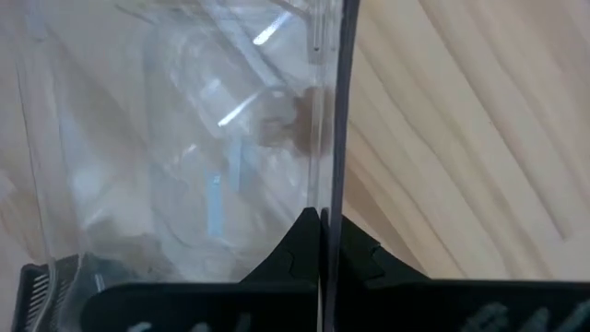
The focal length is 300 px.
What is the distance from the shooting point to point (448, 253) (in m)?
0.273

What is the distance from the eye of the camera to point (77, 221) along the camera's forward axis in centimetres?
29.8

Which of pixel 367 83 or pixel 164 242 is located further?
pixel 164 242

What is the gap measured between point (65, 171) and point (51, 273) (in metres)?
0.094

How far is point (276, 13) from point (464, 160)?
20.1 centimetres

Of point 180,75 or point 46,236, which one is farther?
point 46,236

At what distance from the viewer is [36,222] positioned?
30.3cm

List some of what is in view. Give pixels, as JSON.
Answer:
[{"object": "thin clear basket wall", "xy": [327, 111]}]

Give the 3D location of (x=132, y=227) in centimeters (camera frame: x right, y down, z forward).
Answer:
(-16.0, 5.9, 29.4)

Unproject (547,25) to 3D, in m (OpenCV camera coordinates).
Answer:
(0.196, -0.110, 0.228)

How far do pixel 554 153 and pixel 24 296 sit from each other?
1.510ft

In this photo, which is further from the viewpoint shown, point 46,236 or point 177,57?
point 46,236

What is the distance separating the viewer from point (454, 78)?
24.1 centimetres

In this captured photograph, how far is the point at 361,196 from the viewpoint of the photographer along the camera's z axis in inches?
10.57

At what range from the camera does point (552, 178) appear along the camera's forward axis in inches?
9.88

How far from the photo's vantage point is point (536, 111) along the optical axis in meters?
0.241

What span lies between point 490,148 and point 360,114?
114 millimetres

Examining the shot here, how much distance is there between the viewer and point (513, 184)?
255 millimetres
